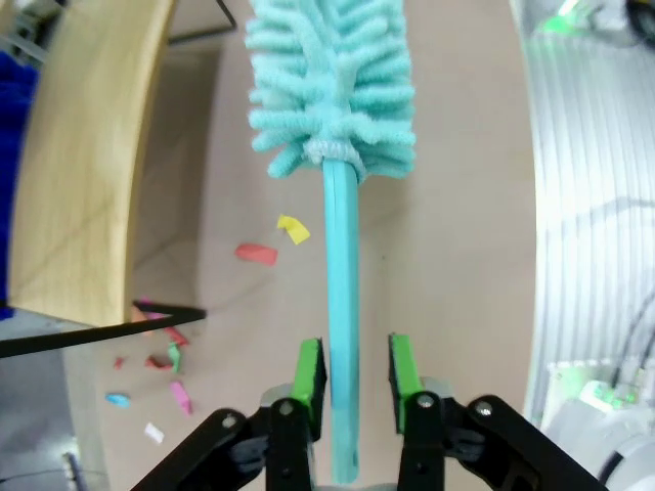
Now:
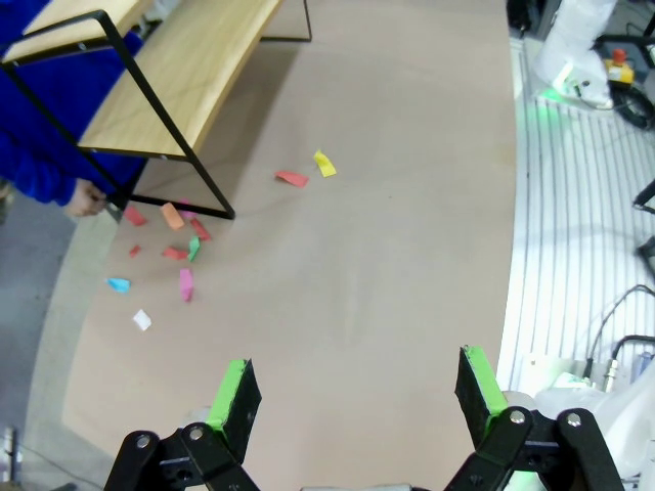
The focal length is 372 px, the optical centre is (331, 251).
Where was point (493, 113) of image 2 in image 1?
[500, 97]
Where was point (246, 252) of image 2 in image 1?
[232, 354]
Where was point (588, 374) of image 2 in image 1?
[615, 382]
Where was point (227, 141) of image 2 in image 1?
[169, 210]
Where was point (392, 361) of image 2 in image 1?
hidden
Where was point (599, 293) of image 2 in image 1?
[627, 280]
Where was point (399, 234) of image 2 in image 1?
[402, 306]
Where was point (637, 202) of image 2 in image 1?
out of view
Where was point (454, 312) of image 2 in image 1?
[474, 384]
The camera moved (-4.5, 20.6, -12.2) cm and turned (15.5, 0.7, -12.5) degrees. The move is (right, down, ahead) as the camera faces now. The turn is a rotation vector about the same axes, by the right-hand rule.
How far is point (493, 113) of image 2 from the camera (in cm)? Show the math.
In image 1: (500, 97)
Lens distortion: too large to triangulate
Depth ≈ 56.0 cm
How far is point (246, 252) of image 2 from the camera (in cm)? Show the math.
In image 1: (232, 354)
Lens distortion: small
Corrected for the turn = (232, 354) rotated by (-15.5, -0.7, 12.5) degrees = (181, 445)
Disparity in y = 445 − 252 = 193 px
Pixels from centre = 445 − 251 = 194 px
Depth = (focal length × move down − pixels from centre × move ahead) ÷ disparity = (372 × 20.6 − 194 × (-12.2)) ÷ 193 = (7663.2 − (-2366.8)) ÷ 193 = 10030 ÷ 193 = 52.0 cm
